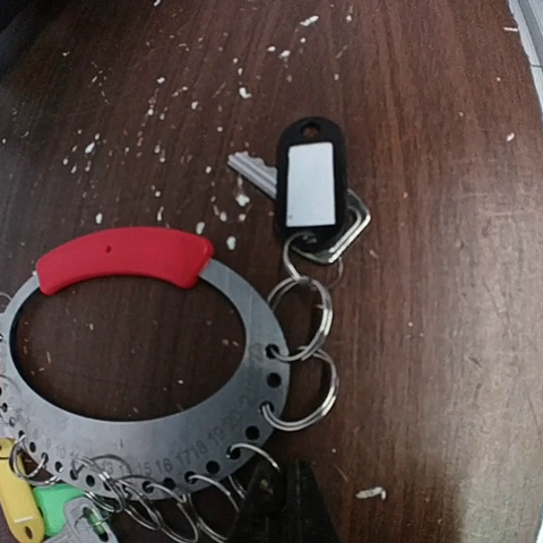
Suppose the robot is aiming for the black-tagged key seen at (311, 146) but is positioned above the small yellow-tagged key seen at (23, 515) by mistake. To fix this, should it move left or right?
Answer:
Right.
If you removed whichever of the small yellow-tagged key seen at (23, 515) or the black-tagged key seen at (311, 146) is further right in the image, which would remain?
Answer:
The small yellow-tagged key.
